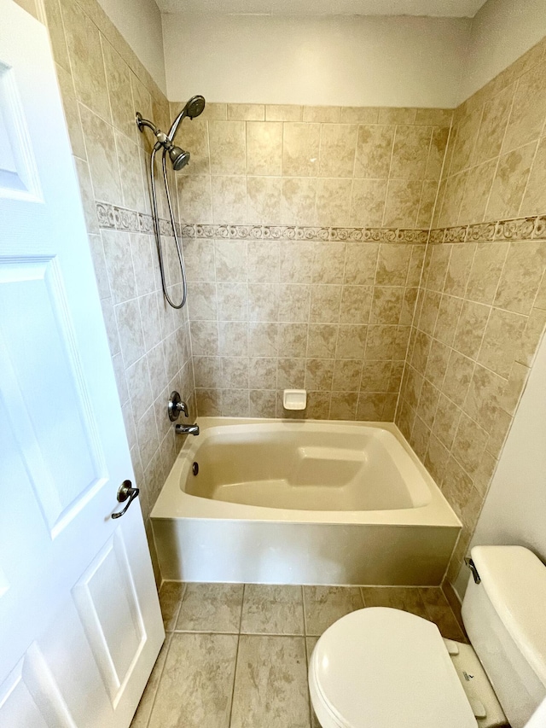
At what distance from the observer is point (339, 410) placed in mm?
2037

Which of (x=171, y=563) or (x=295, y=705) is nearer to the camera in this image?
(x=295, y=705)

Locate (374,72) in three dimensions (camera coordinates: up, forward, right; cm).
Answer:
(140, 143, 49)

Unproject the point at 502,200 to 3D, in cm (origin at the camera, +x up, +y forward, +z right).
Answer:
(62, 113, 88)

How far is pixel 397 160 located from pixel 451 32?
0.53 meters

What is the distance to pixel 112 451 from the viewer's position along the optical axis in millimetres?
787

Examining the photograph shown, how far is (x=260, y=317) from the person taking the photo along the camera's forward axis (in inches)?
71.7

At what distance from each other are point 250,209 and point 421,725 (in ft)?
6.60

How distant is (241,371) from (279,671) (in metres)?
1.41

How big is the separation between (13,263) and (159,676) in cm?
150

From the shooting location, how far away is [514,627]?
738mm

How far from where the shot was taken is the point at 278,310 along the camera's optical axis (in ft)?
5.92

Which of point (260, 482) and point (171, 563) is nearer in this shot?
point (171, 563)

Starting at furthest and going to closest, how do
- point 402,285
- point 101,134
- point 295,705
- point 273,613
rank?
1. point 402,285
2. point 273,613
3. point 295,705
4. point 101,134

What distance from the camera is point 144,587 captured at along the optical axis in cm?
101

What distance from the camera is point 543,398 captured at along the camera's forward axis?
94 centimetres

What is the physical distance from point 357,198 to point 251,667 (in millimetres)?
2194

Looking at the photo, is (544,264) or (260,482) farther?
(260,482)

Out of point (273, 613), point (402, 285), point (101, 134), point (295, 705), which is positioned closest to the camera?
point (101, 134)

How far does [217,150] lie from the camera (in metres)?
1.53

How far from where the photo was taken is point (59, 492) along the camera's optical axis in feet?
2.06

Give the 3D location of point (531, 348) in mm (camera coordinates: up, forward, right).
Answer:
(51, 979, 855)

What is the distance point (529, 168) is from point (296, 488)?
1.93 meters
